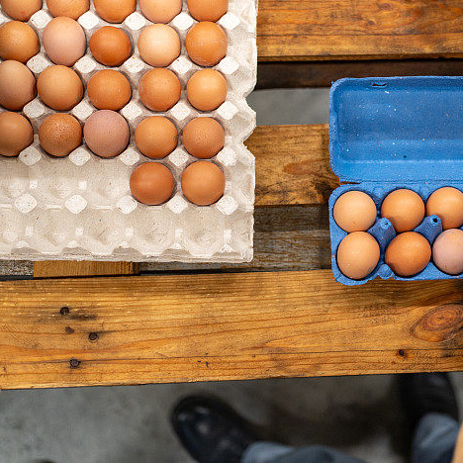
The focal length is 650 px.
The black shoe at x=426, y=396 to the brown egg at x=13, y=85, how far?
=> 67.0 centimeters.
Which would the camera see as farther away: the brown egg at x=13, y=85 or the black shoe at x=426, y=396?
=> The black shoe.
